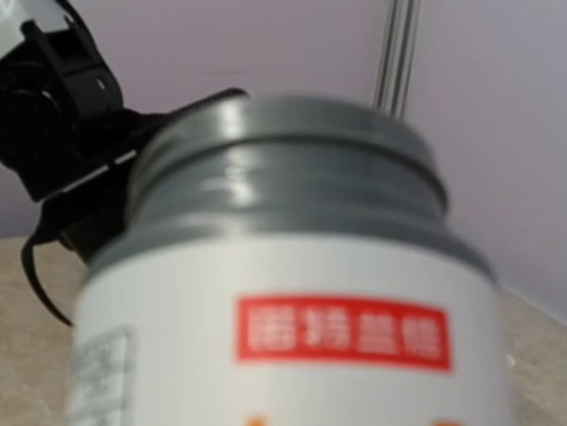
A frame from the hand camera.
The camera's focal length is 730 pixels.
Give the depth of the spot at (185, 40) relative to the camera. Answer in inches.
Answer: 33.0 in
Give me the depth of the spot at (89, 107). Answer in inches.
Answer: 14.3 in
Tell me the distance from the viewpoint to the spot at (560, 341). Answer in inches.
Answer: 26.8 in
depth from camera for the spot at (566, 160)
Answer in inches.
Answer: 29.7 in
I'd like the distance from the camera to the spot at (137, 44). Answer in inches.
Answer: 31.9 in
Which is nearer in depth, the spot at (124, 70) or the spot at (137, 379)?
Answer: the spot at (137, 379)
